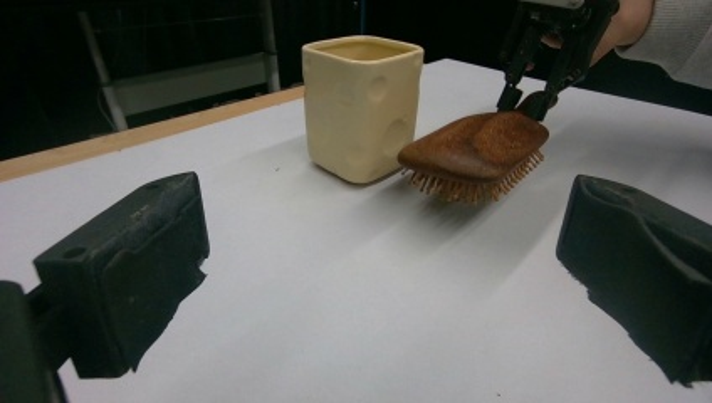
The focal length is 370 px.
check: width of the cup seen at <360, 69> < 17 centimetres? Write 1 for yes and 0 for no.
1
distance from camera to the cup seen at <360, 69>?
Approximately 0.265 metres
